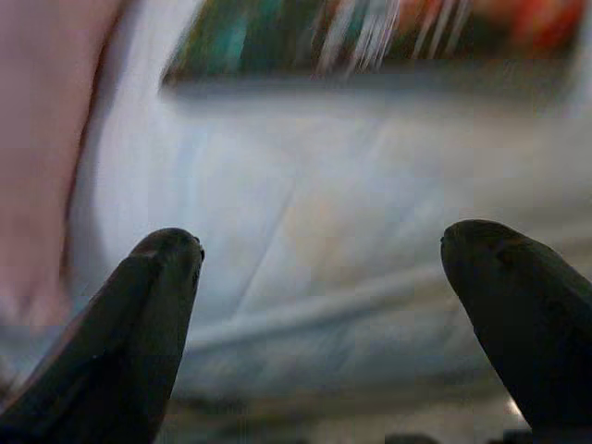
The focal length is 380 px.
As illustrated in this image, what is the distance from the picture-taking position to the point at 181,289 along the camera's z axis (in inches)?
3.43

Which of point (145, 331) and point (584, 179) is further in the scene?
point (584, 179)

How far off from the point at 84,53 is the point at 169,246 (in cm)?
27.9

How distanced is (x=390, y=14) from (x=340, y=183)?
80 mm

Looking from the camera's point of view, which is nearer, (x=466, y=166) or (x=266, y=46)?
(x=466, y=166)

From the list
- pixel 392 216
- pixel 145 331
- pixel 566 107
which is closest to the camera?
pixel 145 331

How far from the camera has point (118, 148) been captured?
258mm

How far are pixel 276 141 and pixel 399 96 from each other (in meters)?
0.066

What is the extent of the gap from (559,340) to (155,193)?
21.4cm

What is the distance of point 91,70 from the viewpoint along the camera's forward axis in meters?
0.294

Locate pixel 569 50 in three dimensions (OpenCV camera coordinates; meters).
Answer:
(0.102, -0.063, 0.139)

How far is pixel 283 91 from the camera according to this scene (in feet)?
0.645

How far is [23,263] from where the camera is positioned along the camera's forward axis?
0.210 metres

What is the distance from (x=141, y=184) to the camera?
0.237 metres

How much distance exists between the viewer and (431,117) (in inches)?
6.25

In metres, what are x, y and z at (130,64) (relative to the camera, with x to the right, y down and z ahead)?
(-0.132, -0.125, 0.301)

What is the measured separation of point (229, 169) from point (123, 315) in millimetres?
152

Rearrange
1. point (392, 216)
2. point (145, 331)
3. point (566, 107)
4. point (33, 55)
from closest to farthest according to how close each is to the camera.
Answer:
point (145, 331) < point (566, 107) < point (392, 216) < point (33, 55)

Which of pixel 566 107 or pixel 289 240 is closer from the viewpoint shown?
pixel 566 107

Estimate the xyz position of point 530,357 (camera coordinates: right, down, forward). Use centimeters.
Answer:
(4.6, 2.7, 7.3)

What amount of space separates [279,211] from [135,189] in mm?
104

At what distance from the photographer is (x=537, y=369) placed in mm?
71

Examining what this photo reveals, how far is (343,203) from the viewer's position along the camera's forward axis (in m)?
0.180
